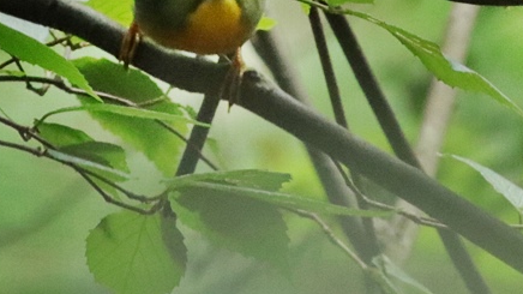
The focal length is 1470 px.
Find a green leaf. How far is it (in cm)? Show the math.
Location: (274, 197)
Endpoints: (168, 180), (394, 214)
Size in the image = √((394 − 168)² + (214 − 180)²) = 229 px
Real size ≈ 8.2 cm
Depth = focal length × real size / size in the image = 1470 × 8.2 / 229 = 52.6 cm
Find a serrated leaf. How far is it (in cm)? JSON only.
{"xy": [444, 66], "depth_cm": 57.5}
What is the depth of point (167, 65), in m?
0.59
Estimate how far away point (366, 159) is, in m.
0.54
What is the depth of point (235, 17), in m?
0.65
